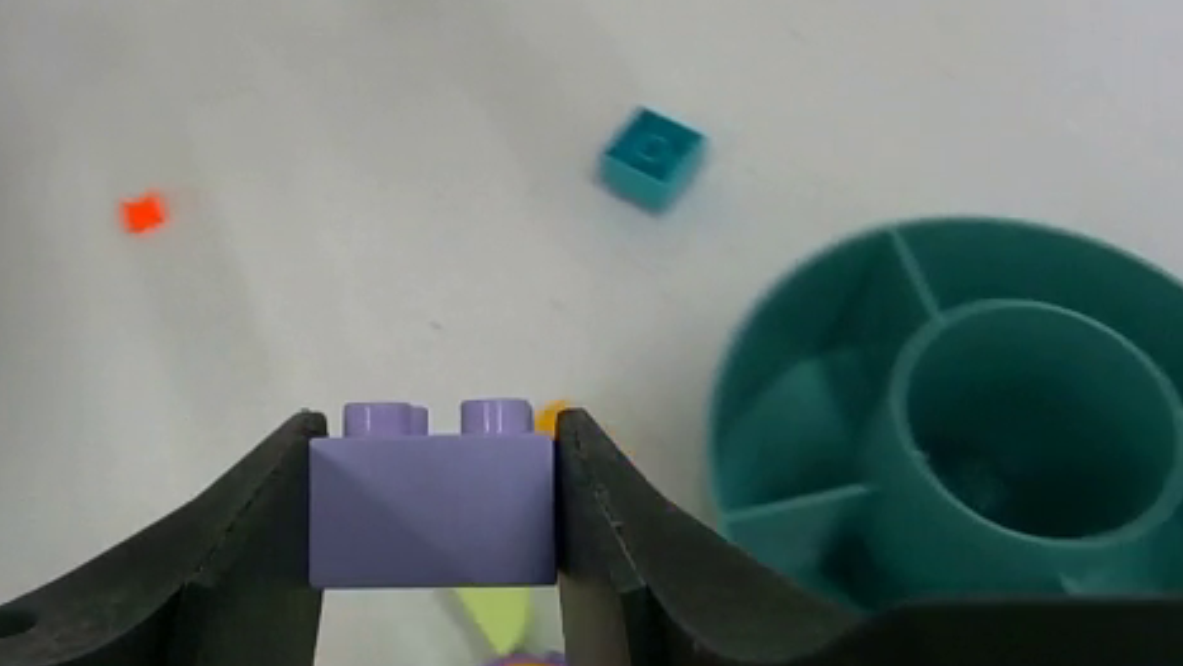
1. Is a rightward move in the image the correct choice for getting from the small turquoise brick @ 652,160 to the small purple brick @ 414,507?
no
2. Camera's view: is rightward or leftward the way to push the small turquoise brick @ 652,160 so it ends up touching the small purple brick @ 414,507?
leftward
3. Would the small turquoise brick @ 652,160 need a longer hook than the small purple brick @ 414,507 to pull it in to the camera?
yes
